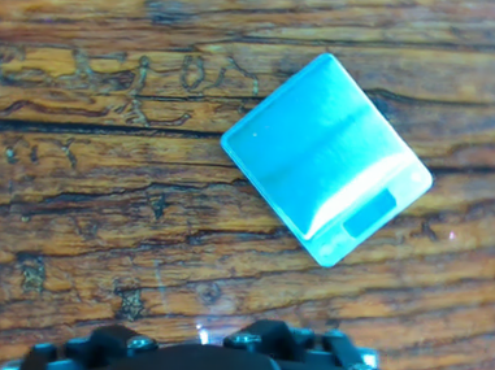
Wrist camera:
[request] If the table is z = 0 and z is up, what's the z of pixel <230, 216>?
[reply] 0.0 centimetres.
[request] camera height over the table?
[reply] 43.7 centimetres.
